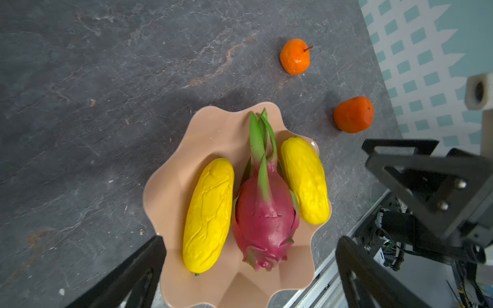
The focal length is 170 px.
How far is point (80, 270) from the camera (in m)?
0.185
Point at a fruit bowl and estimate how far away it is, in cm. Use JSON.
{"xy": [230, 286], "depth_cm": 21.2}
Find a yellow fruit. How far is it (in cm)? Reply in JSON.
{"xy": [209, 210], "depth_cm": 19.3}
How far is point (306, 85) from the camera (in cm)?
38.3
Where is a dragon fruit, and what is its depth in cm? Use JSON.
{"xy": [266, 212], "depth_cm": 19.7}
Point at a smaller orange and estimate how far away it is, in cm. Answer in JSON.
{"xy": [295, 54], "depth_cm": 32.2}
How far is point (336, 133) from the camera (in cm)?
40.8
